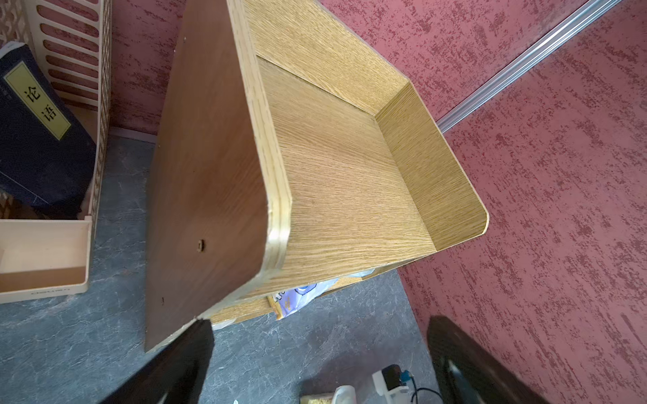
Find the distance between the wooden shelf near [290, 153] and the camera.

Depth: 22.5 cm.

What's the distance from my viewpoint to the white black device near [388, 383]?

That's 39.5 cm.

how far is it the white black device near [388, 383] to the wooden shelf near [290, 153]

Estimated: 41.0 cm.

